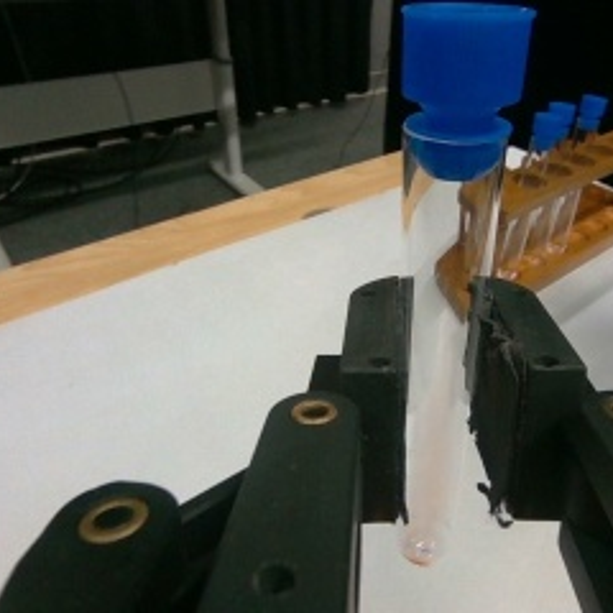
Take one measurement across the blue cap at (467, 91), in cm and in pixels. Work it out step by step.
Actual size: about 1.3 cm
Edges: (404, 91), (519, 91)
Size in pixels = 519 - 404 = 115 px
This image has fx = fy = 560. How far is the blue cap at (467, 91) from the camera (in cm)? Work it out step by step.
Depth = focal length * actual size / size in pixels = 560 * 1.3 / 115 = 6.3 cm
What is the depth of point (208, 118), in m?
2.240
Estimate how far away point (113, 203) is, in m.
1.761
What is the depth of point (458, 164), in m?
0.066
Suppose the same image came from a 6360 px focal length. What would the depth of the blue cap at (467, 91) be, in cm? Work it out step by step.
Depth = focal length * actual size / size in pixels = 6360 * 1.3 / 115 = 71.9 cm
